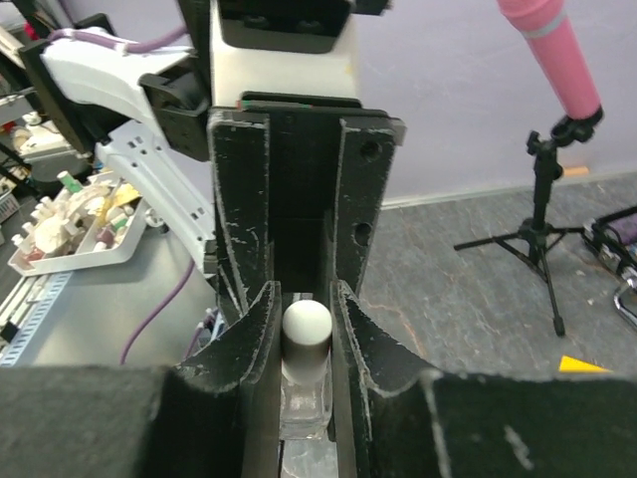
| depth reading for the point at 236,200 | 0.16 m |
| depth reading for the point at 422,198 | 0.75 m |
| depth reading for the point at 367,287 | 0.63 m |
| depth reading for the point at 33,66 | 0.40 m |
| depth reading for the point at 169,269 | 0.76 m |
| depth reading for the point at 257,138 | 0.15 m |
